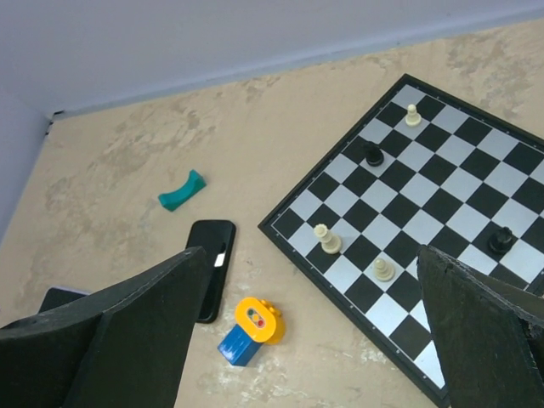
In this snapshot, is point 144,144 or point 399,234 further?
point 144,144

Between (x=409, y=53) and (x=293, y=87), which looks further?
(x=293, y=87)

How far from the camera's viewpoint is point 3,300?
0.708 m

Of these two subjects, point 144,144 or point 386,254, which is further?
point 144,144

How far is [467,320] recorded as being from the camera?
0.304ft

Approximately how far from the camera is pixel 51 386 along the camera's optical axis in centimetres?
6.6

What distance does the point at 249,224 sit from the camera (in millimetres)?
558

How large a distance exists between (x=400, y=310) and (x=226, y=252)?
258 millimetres

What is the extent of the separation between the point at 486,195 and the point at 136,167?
59.2 centimetres

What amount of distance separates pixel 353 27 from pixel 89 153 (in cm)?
57.3

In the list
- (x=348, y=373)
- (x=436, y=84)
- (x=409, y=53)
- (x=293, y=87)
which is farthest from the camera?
(x=293, y=87)

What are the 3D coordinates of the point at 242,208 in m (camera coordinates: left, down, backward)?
(0.043, 0.007, -0.576)

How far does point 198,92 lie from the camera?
0.739 meters

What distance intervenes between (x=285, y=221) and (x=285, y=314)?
124 mm

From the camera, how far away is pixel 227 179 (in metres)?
0.613

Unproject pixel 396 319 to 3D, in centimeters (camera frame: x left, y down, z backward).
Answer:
(-13.9, 12.9, -39.7)

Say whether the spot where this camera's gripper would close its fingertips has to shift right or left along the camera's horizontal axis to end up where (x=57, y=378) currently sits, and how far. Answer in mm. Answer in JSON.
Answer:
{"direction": "left", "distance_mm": 51}

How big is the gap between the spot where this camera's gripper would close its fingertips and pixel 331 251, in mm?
316

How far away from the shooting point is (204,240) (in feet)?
1.855

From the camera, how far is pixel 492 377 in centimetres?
7.8

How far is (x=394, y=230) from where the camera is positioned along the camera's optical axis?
1.441 feet

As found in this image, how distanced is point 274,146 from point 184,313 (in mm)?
492

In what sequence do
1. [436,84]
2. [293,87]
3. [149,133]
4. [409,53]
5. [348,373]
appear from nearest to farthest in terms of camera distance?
1. [348,373]
2. [436,84]
3. [409,53]
4. [293,87]
5. [149,133]

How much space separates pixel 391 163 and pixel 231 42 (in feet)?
1.246

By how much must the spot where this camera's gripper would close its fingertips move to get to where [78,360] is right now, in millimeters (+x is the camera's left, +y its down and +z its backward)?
(51, 1, 74)

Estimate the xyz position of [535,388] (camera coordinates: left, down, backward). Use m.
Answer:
(-0.048, 0.034, -0.062)

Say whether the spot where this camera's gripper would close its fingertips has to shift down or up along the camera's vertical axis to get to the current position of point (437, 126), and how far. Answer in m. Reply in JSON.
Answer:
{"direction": "up", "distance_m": 0.133}
